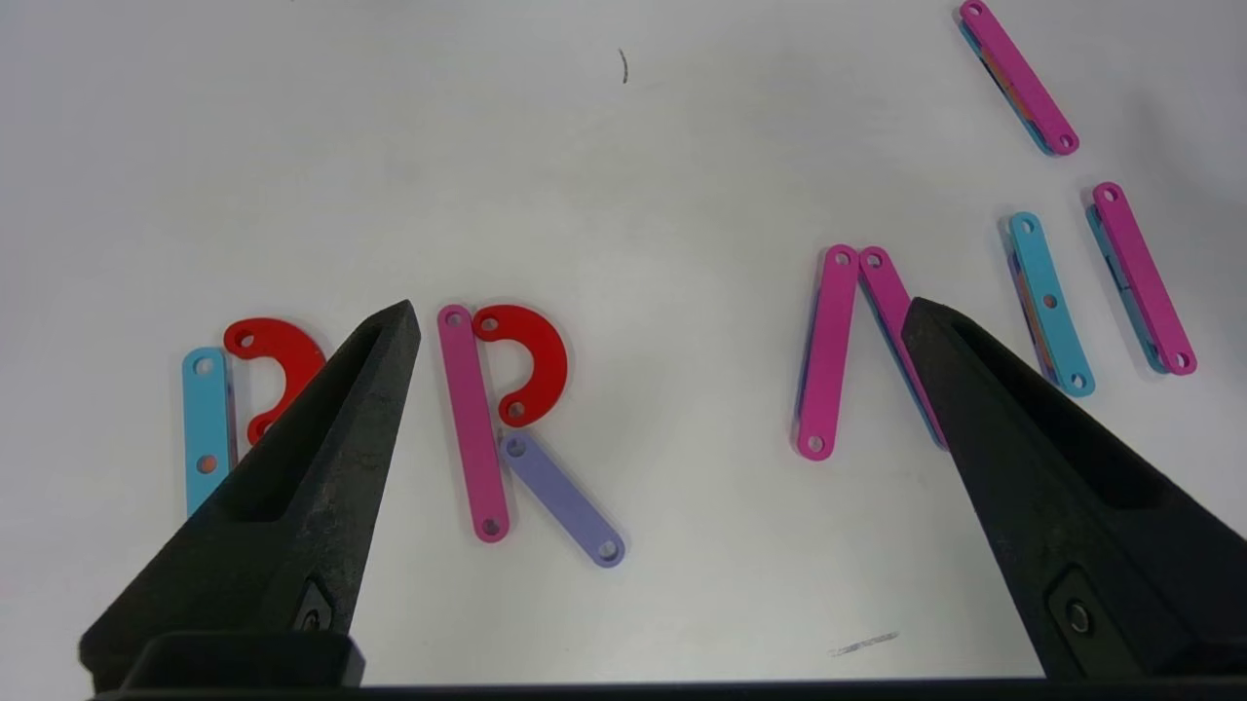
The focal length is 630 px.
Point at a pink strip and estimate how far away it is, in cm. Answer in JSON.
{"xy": [470, 402], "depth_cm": 33.7}
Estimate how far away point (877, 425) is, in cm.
36.2
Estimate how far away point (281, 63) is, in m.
0.403
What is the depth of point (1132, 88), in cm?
46.0
